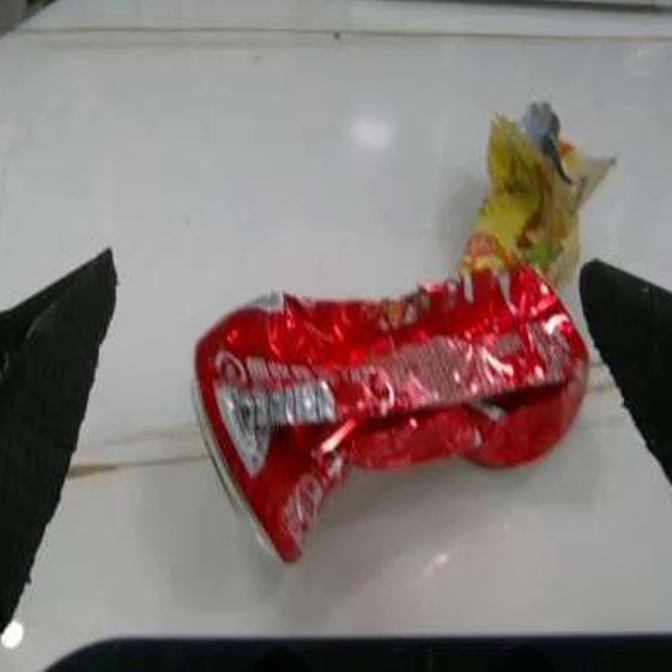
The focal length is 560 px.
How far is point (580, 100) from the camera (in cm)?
39.6
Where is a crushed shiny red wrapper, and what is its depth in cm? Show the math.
Location: (469, 368)
Edge pixels: (212, 457), (563, 308)
Apparent size = sqrt((563 - 212)^2 + (457 - 308)^2) = 381 px
Physical size: about 12.8 cm
Distance from the camera = focal length * physical size / apparent size = 560 * 12.8 / 381 = 18.8 cm
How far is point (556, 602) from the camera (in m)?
0.174
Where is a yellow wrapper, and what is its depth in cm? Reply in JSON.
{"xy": [525, 226], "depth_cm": 25.9}
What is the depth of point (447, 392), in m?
0.179
